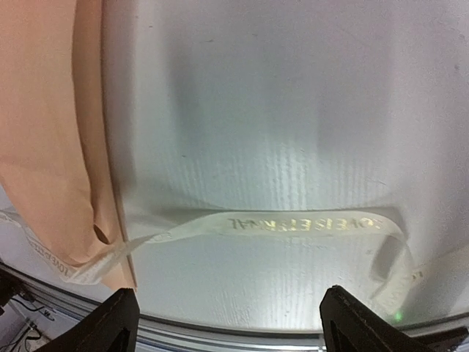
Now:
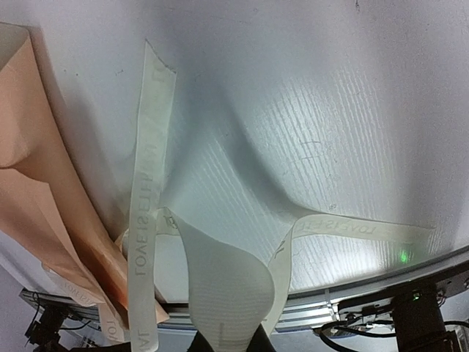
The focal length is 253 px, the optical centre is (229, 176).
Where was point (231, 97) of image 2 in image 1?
[323, 112]
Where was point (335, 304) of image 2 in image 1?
[325, 351]
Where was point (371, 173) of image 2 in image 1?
[414, 225]
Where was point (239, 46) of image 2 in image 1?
[350, 65]
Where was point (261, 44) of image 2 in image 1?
[370, 71]
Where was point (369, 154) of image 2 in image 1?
[420, 206]
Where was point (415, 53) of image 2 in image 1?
out of view
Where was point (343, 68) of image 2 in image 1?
[428, 120]
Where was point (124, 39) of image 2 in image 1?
[230, 9]
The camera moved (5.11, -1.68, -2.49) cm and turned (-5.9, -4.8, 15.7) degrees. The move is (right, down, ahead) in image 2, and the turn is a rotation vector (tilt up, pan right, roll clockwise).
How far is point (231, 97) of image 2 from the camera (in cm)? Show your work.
Match in image 1: (323, 112)
Lens distortion: too large to triangulate
Estimated depth: about 15.4 cm
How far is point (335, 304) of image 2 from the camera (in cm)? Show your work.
Match in image 1: (325, 351)
Lens distortion: too large to triangulate
Estimated depth: about 26.6 cm
